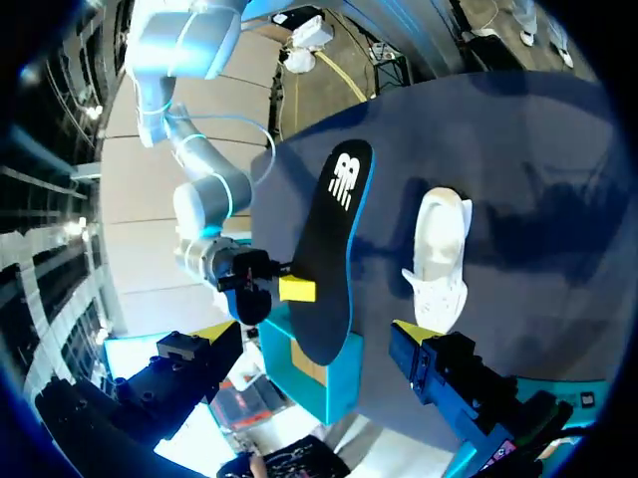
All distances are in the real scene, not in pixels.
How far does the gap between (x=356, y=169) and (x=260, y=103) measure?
2.51m

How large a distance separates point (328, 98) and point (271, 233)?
1.47 m

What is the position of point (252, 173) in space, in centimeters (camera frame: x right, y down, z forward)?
(-31.6, -34.4, 95.9)

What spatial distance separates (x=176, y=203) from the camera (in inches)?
13.63

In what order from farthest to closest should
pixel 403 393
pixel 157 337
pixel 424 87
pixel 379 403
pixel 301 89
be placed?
1. pixel 301 89
2. pixel 157 337
3. pixel 379 403
4. pixel 403 393
5. pixel 424 87

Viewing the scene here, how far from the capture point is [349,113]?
51.0 centimetres

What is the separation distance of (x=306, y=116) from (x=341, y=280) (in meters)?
2.05

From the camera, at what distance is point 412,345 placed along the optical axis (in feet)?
0.25

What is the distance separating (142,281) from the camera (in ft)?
5.29

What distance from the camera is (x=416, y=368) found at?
2.78 inches

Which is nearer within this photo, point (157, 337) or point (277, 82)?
point (157, 337)

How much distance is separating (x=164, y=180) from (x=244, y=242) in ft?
3.33

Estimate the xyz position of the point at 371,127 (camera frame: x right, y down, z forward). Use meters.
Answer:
(0.138, -0.296, 0.466)

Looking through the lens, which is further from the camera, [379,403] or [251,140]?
[251,140]

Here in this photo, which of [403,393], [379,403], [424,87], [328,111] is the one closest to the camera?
[424,87]

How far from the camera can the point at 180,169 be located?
1.62 meters

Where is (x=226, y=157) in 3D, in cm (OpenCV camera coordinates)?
(-93.3, -89.0, 190.5)

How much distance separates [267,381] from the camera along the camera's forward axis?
2.63m

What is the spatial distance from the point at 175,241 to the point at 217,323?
46.40 inches

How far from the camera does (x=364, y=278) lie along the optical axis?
0.53 metres

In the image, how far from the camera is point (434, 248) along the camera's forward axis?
36.1 centimetres

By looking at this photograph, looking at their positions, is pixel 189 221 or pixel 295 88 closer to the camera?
pixel 189 221

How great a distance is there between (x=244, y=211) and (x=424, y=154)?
2.12 m
